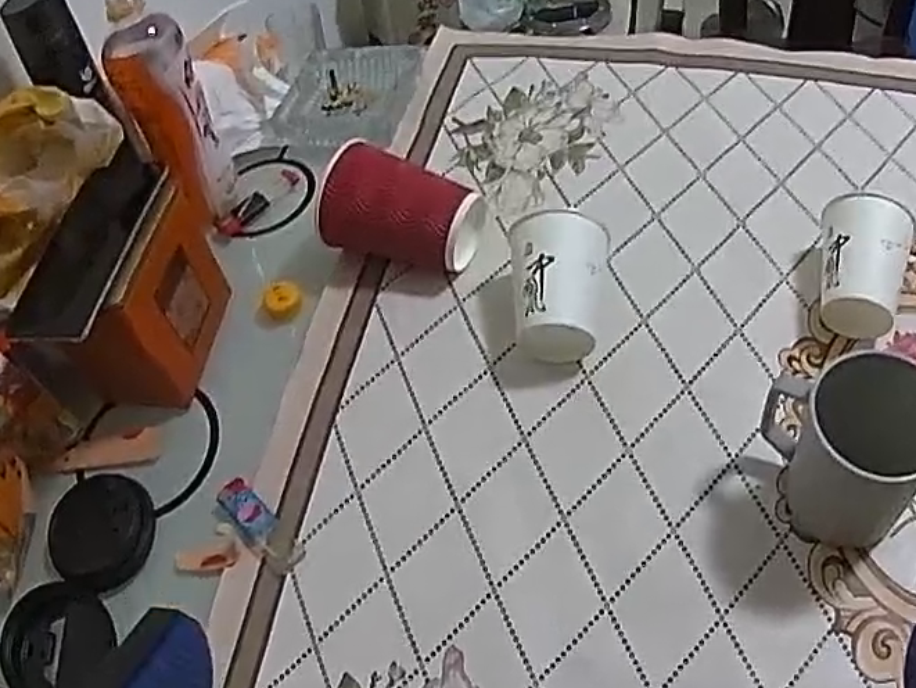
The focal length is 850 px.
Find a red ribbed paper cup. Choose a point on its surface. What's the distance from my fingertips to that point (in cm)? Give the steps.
Where the fingertips would meet: pixel (550, 589), depth ≈ 13.1 cm
Red ribbed paper cup: pixel (399, 224), depth ≈ 59.3 cm
Ahead = object depth - fingertip depth = 59.3 - 13.1 = 46.2 cm
Right of the fingertips ≈ -10.8 cm
Down from the fingertips ≈ -13.6 cm
Distance = sqrt(ahead^2 + right^2 + down^2) = sqrt(46.2^2 + (-10.8)^2 + (-13.6)^2) = 49.4 cm
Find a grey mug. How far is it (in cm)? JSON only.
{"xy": [858, 447], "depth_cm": 44.0}
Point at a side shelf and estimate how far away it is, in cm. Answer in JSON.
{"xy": [240, 371], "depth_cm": 59.9}
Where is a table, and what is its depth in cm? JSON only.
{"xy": [615, 677], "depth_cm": 45.5}
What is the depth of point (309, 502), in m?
0.53
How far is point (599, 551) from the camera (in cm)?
50.1
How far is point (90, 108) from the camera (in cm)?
53.7
